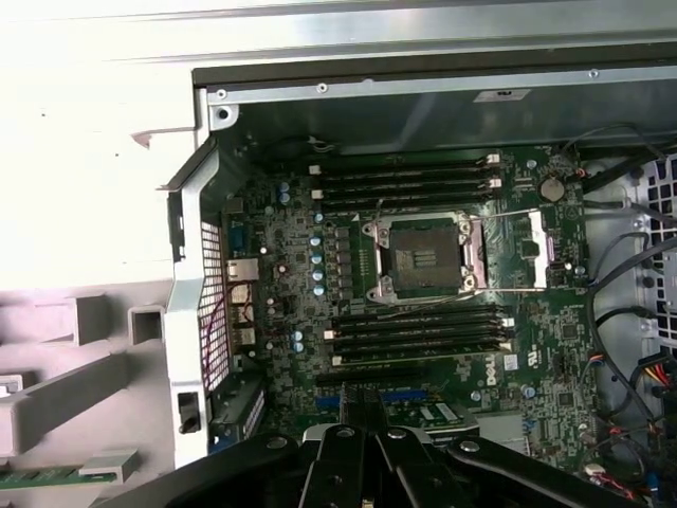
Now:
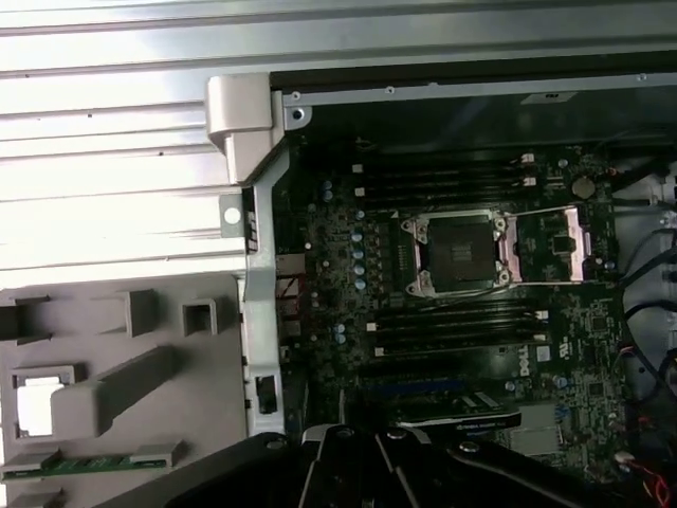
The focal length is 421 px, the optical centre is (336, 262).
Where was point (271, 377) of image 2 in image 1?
[195, 393]
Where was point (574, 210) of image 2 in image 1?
[537, 213]
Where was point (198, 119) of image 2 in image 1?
hidden
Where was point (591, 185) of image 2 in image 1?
[561, 187]
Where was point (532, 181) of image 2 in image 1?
[497, 182]
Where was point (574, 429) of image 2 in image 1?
[543, 440]
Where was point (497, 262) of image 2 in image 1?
[462, 268]
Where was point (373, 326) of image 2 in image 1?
[331, 334]
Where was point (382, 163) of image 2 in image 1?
[342, 164]
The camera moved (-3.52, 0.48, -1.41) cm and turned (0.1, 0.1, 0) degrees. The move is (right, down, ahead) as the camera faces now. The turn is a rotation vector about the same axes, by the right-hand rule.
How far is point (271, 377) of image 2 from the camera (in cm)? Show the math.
In image 1: (195, 393)
Lens distortion: small
Without the rotation = (195, 393) rotated by (-0.1, -0.1, 0) degrees = (194, 394)
Disparity in x = 194 - 271 = -77 px
Pixels from centre = 194 - 336 = -142 px
Depth = (focal length · move right - pixels from centre · move ahead) / disparity = (421 · (-3.52) - (-142) · (-1.41)) / (-77) = (-1481.92 - 200.22) / (-77) = -1682.14 / (-77) = 21.8 cm
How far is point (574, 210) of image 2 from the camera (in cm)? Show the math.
In image 1: (537, 213)
Lens distortion: small
Without the rotation = (537, 213) rotated by (-0.1, -0.1, 0) degrees = (536, 214)
Disparity in x = 536 - 574 = -38 px
Pixels from centre = 536 - 336 = 200 px
Depth = (focal length · move right - pixels from centre · move ahead) / disparity = (421 · (-3.52) - 200 · (-1.41)) / (-38) = (-1481.92 - (-282)) / (-38) = -1199.92 / (-38) = 31.6 cm
